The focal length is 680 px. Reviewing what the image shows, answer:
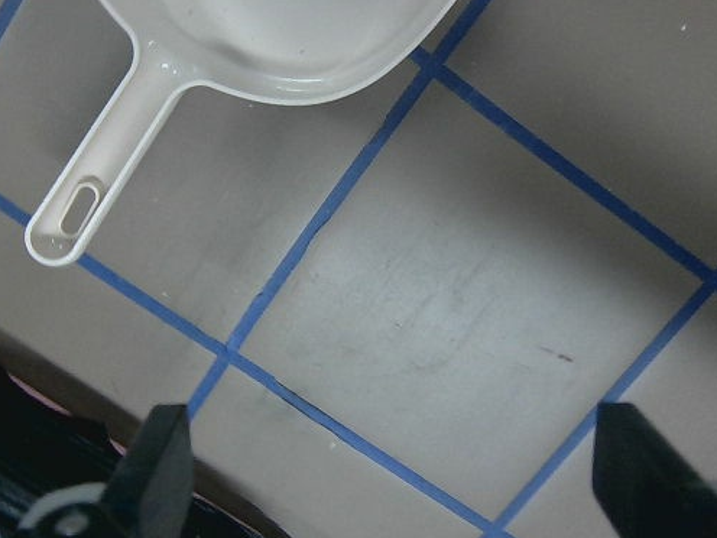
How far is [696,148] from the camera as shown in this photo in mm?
432

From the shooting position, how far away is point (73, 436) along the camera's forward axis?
453 mm

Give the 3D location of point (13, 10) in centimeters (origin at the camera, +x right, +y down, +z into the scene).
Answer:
(-21.8, -16.3, 41.6)

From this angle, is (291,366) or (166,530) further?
(291,366)

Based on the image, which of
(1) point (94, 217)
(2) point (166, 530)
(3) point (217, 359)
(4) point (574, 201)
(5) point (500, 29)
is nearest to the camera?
(2) point (166, 530)

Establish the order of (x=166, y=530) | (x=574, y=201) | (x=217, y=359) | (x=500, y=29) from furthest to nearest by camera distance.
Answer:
(x=217, y=359) → (x=574, y=201) → (x=500, y=29) → (x=166, y=530)

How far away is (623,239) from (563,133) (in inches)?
3.23

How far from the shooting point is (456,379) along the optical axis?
0.478 metres

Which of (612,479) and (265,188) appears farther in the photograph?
(265,188)

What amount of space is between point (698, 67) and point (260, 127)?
27.7cm

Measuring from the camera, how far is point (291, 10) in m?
0.407

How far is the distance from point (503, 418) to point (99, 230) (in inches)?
12.20

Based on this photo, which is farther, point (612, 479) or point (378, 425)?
point (378, 425)

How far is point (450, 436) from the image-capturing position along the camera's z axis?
0.489 m

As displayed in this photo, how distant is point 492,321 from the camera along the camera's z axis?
466 mm

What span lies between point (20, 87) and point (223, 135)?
0.134 m

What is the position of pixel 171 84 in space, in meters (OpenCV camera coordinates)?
(-0.103, -0.102, 0.368)

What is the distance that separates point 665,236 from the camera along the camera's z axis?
44.8 centimetres

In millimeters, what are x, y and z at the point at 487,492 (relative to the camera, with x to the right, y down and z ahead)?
(94, 163, 501)

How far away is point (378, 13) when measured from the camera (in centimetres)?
40.5

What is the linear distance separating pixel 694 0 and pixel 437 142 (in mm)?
176

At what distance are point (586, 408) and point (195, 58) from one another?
0.350m

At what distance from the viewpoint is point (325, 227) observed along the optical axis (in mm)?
450
